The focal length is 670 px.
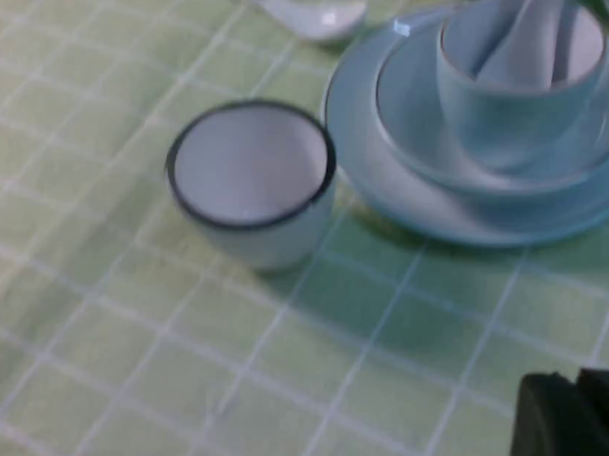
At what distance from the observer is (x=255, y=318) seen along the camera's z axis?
0.340 meters

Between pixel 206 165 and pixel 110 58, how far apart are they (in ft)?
0.581

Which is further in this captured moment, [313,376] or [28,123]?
[28,123]

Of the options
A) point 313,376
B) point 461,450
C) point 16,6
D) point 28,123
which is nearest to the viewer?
point 461,450

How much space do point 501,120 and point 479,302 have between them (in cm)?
9.1

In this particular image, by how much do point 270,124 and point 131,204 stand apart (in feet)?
0.368

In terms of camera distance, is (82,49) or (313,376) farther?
(82,49)

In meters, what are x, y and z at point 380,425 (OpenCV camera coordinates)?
(0.035, 0.092, 0.306)

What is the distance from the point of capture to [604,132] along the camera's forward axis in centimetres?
32.9

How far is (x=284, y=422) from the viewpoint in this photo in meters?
0.312

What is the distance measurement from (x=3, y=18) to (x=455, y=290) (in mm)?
369

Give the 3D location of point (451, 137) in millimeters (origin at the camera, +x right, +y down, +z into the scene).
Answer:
(79, -49, 358)

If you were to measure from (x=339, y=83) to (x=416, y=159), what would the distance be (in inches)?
3.68

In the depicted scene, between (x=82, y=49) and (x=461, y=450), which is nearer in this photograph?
(x=461, y=450)

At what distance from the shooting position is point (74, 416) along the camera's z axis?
1.065 ft

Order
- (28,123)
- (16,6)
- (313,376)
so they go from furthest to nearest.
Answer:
(16,6), (28,123), (313,376)

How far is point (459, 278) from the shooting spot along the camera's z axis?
1.116 ft

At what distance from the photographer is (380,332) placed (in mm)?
330

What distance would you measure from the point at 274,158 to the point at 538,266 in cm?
14.5

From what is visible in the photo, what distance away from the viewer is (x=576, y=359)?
31.2 centimetres

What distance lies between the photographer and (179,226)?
374 millimetres

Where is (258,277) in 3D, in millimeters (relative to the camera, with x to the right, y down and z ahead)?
(-24, 26, 353)

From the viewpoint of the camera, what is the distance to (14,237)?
382 mm
